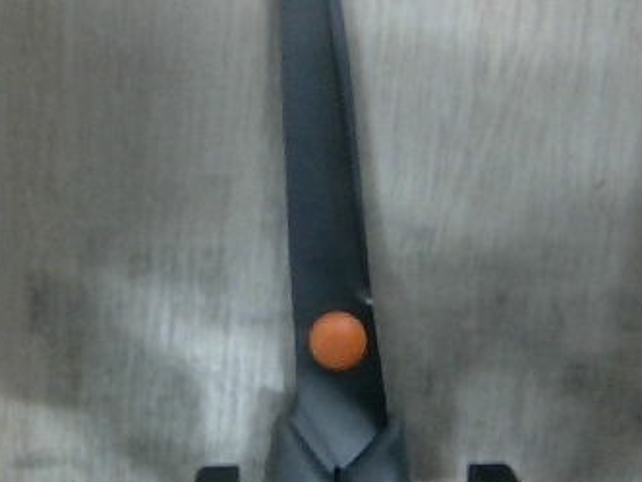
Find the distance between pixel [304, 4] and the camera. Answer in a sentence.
The estimated depth of pixel [304, 4] from the camera is 0.147 meters.
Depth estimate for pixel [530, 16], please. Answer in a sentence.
From the viewpoint of this photo, pixel [530, 16] is 0.152 meters away.
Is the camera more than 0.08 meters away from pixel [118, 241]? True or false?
True.
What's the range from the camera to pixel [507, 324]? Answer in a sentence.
From the lens, pixel [507, 324] is about 0.164 meters away.
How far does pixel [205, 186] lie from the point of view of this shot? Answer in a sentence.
Pixel [205, 186] is at a depth of 0.154 meters.
